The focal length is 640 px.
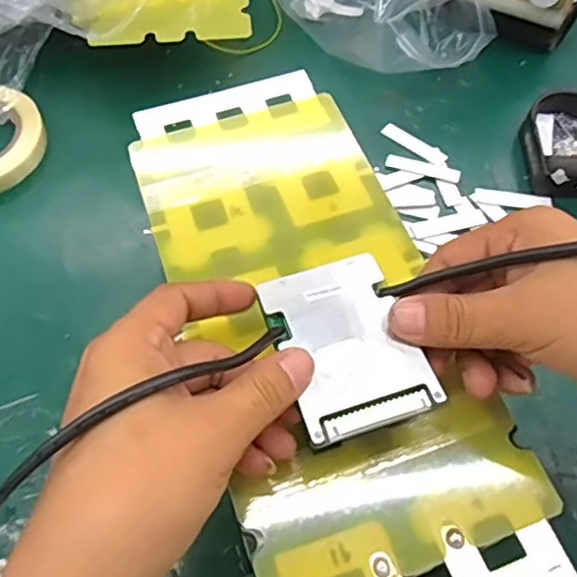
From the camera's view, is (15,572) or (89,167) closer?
(15,572)

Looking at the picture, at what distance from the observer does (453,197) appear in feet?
1.780

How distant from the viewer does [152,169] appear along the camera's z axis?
38.1 cm

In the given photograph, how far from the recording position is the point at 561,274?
25.7 centimetres

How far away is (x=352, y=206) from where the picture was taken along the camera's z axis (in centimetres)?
37.2

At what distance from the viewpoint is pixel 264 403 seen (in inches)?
10.19

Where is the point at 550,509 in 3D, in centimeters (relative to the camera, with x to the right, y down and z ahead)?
(11.6, 9.6, 29.6)

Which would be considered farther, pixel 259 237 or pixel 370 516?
pixel 259 237

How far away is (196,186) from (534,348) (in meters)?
0.211

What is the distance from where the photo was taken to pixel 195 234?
1.180 feet

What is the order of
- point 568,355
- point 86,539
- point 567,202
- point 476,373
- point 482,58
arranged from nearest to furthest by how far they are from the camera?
point 86,539
point 568,355
point 476,373
point 567,202
point 482,58

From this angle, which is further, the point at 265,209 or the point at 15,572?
the point at 265,209

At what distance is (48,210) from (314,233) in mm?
278

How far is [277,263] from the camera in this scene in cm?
35.2

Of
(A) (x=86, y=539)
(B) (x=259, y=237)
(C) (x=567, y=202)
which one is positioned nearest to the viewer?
(A) (x=86, y=539)

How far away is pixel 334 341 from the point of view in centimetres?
29.1

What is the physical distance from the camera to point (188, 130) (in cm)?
39.8

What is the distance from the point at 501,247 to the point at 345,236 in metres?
0.101

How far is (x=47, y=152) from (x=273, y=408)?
0.410m

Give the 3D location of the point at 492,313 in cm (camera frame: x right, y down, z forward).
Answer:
(8.4, 0.9, 26.7)

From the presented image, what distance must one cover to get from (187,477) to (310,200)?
7.57 inches

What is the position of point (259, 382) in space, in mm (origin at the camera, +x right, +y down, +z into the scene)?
(-12, 37, 262)

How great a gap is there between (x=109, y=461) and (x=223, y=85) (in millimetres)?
457
